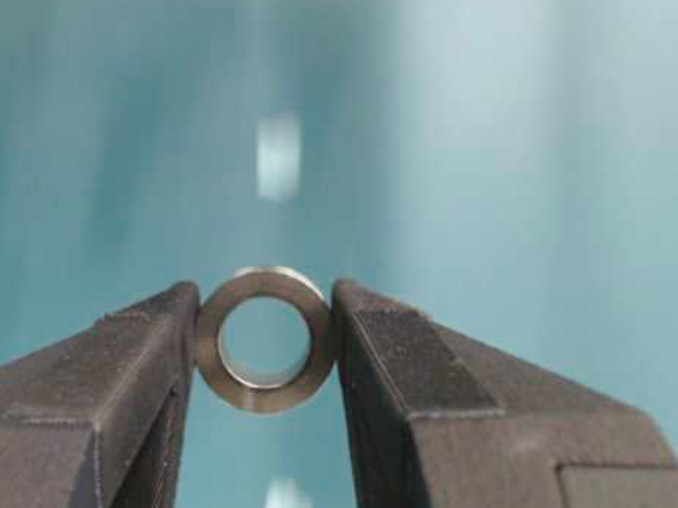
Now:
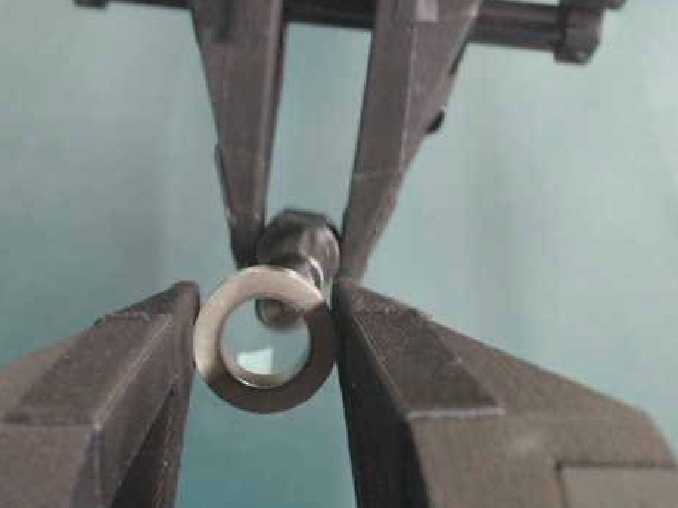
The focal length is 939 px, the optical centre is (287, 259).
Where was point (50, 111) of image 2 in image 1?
out of view
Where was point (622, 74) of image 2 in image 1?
out of view
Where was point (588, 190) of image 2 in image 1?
out of view
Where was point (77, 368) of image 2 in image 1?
on the gripper
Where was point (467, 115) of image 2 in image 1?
out of view
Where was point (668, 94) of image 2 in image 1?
out of view
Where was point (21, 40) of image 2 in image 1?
out of view
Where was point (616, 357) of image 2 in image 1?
out of view
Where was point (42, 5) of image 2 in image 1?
out of view
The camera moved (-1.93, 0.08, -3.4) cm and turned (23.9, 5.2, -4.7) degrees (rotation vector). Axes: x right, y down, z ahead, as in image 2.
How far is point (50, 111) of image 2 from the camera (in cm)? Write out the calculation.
Same point in image 1: out of view, so can't triangulate
Depth by eye ≈ 39.3 cm
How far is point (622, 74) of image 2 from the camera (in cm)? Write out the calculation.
Same point in image 1: out of view, so can't triangulate
Depth by eye ≈ 48.2 cm
